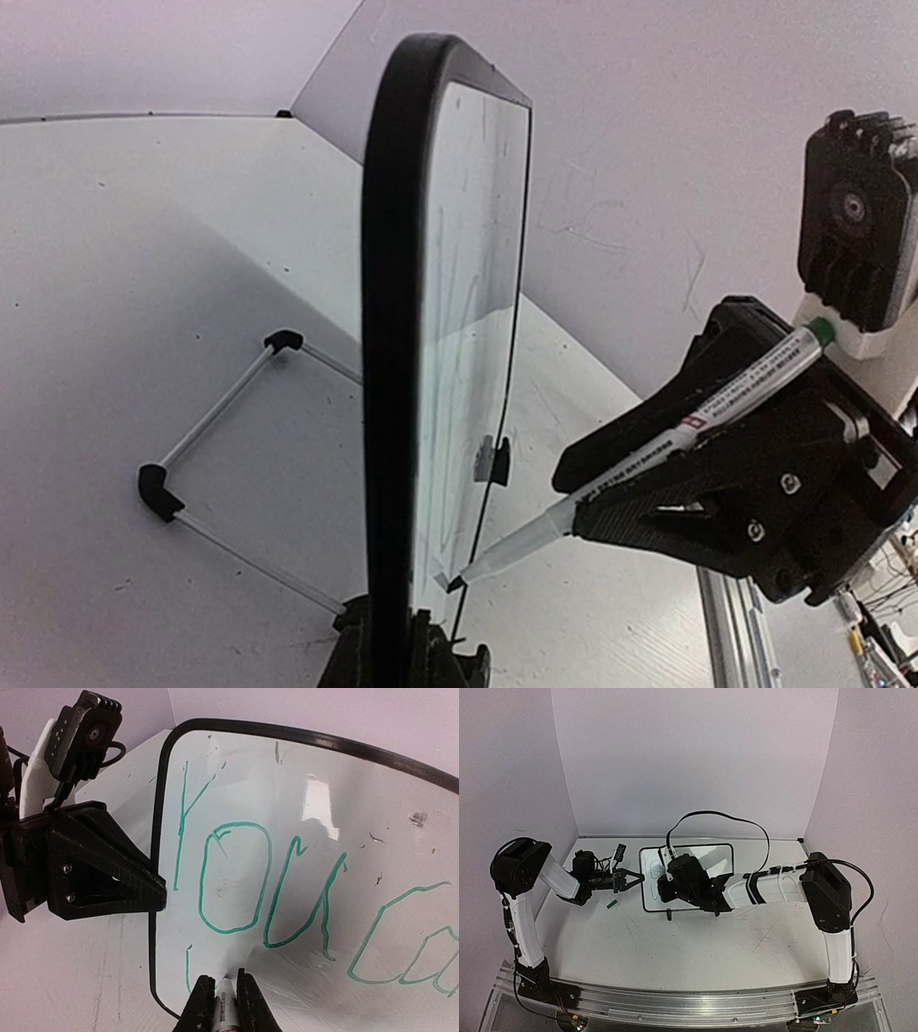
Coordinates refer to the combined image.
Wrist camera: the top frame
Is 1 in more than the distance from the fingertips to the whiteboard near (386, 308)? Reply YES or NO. NO.
